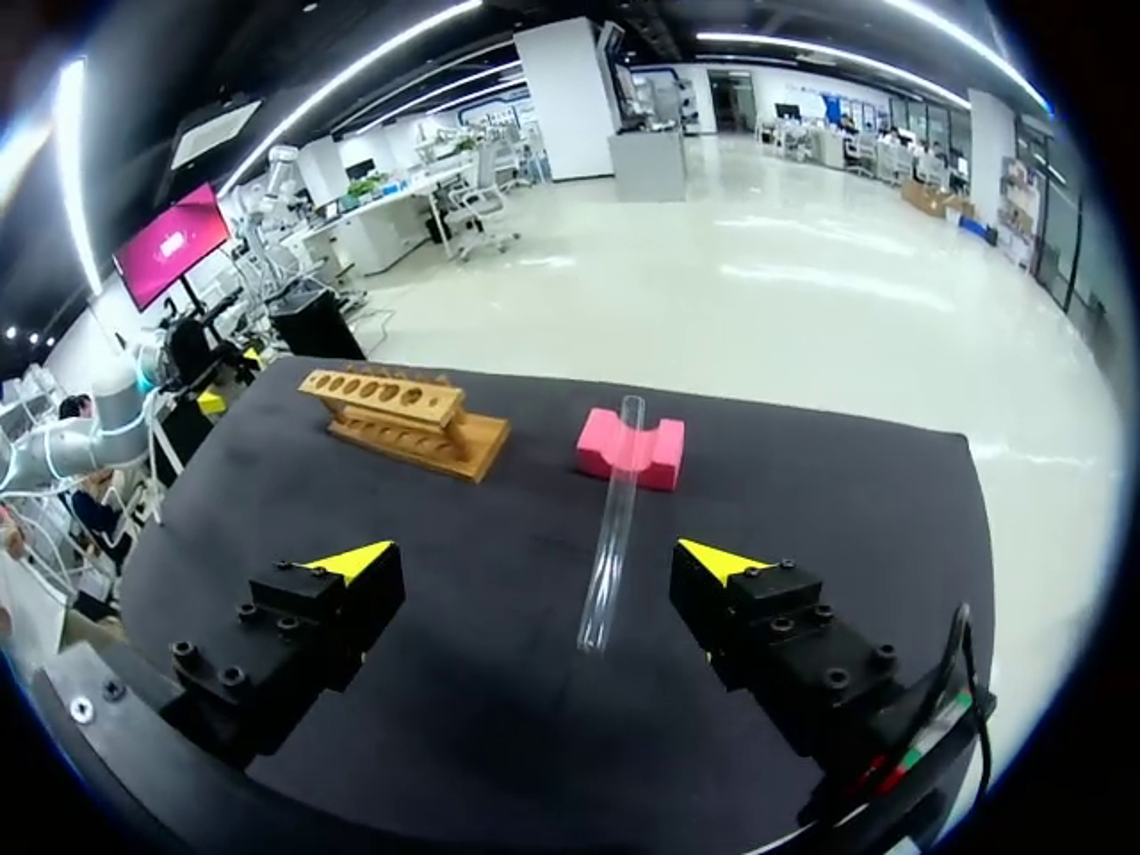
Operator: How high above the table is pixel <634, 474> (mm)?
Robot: 16
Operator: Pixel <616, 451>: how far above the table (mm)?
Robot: 28
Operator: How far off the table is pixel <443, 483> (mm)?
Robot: 0
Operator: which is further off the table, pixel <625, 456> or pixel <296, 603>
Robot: pixel <296, 603>
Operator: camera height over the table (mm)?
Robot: 261
